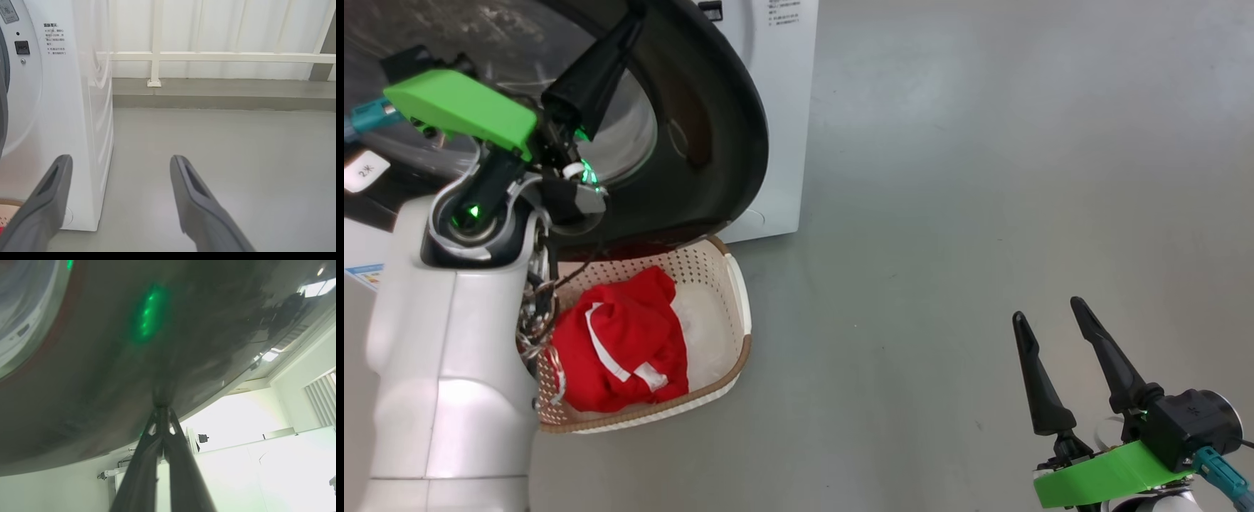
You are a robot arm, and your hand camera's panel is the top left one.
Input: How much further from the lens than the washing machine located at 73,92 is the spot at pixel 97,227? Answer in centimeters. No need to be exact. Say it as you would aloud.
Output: twenty-two centimetres
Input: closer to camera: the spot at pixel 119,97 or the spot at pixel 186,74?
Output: the spot at pixel 119,97
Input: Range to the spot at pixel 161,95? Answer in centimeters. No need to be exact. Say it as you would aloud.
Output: one hundred thirty-one centimetres
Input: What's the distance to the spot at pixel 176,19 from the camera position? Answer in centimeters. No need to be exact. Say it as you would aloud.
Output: one hundred thirty-six centimetres
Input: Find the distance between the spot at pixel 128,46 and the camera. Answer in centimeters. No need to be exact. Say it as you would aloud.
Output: one hundred thirty-seven centimetres
